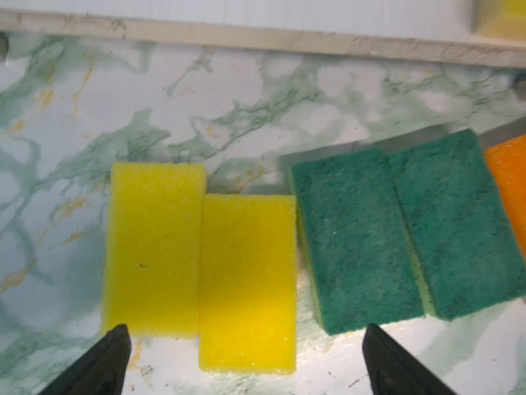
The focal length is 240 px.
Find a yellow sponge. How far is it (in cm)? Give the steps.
Pixel: (247, 273)
Endpoints: (200, 283), (295, 283)
Size in pixels = 295 - 200 = 95 px
True size ≈ 6.8 cm
Distance = focal length * true size / size in pixels = 240 * 6.8 / 95 = 17.2 cm
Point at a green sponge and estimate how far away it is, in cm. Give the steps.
Pixel: (471, 260)
Endpoints: (411, 239), (503, 209)
Size in pixels = sqrt((503 - 411)^2 + (239 - 209)^2) = 97 px
True size ≈ 6.9 cm
Distance = focal length * true size / size in pixels = 240 * 6.9 / 97 = 17.1 cm
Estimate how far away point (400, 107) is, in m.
0.201
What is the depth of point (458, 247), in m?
0.169
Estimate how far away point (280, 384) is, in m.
0.182
